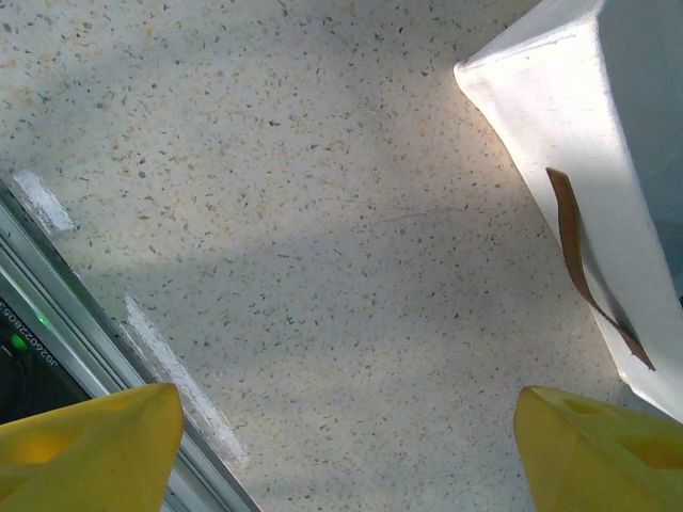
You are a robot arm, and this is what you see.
Question: What depth does the camera see point x=213, y=185 at? (Unit: cm)
Answer: 23.4 cm

Question: So is point x=184, y=400 further from the camera than 10 cm, would you say? Answer yes or no.
Answer: Yes

Question: What is the distance between point x=318, y=303 and point x=377, y=217, measured point to point? (Unit: cm)
Answer: 6.7 cm

Question: In terms of distance from the camera, by what margin does point x=377, y=217 exceed point x=127, y=438? (Unit: cm)
Answer: 19.5 cm

Question: What's the depth to point x=422, y=43? (Unit: cm)
Answer: 24.9 cm

